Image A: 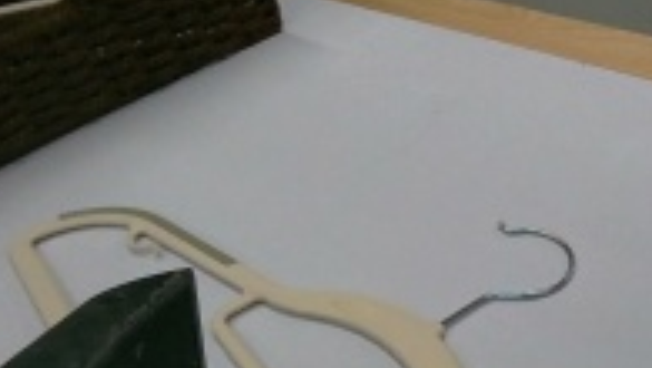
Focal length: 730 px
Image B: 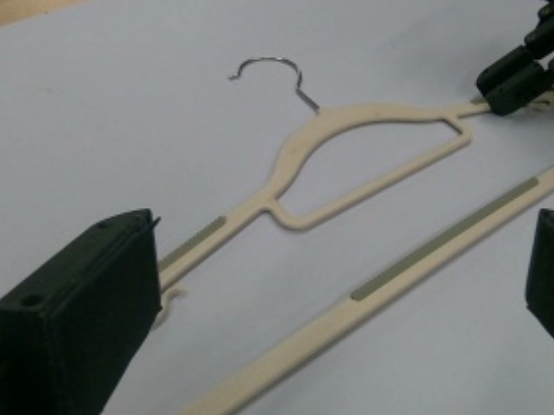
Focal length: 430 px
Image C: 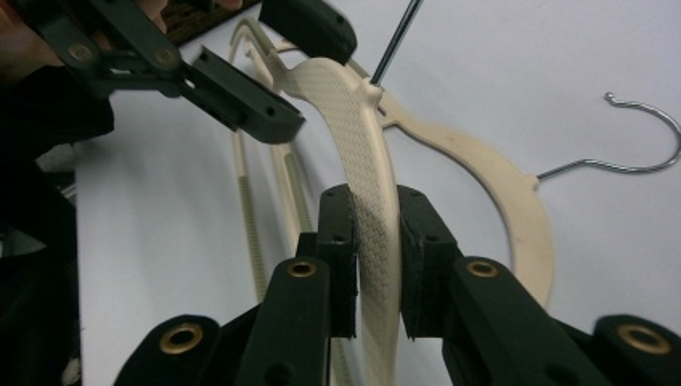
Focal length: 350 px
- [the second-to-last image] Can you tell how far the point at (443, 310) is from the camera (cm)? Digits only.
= 20.2
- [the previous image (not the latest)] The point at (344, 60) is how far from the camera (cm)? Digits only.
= 33.7
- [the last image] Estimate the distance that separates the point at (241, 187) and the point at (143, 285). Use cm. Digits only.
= 8.2
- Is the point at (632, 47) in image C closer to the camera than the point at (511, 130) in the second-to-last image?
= Yep
